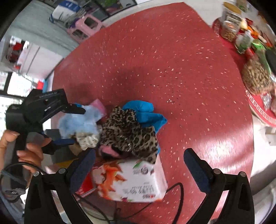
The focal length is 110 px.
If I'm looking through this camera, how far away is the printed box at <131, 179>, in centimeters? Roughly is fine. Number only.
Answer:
17
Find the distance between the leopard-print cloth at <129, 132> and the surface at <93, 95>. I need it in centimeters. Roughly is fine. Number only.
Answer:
19
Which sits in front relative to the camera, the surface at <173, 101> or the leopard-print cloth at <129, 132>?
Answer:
leopard-print cloth at <129, 132>
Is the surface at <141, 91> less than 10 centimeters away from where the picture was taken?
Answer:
Nope
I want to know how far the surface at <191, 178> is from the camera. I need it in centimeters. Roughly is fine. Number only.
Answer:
19
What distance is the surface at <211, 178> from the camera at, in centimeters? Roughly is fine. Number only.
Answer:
6
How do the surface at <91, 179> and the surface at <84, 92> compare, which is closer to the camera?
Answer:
surface at <91, 179>
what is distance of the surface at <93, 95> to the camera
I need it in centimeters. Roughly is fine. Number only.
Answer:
29
